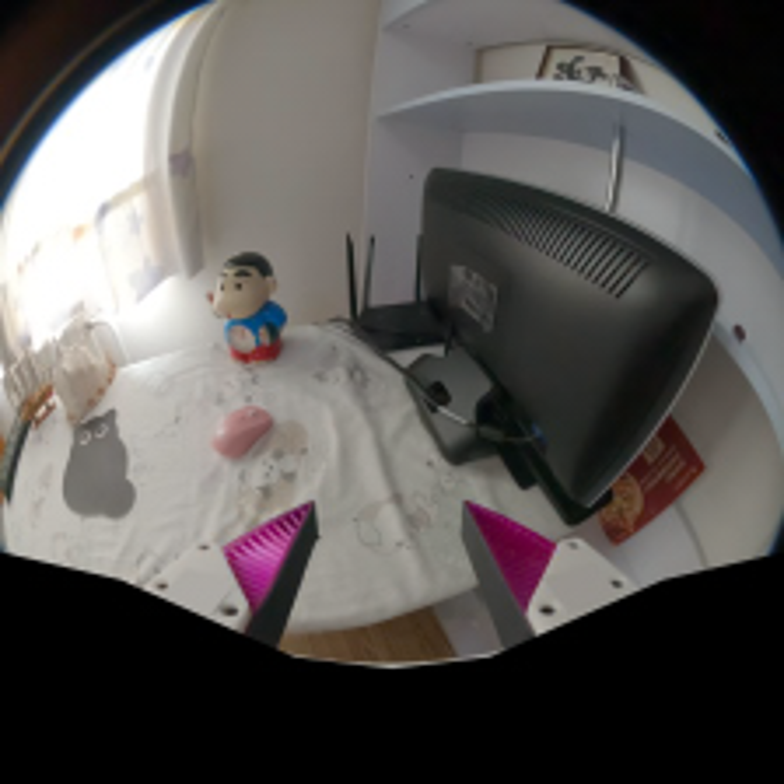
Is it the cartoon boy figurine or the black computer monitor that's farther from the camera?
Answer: The cartoon boy figurine.
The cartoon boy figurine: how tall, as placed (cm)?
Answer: 21.0 cm.
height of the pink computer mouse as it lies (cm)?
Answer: 3.0 cm.
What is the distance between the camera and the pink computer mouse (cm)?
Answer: 44.0 cm.
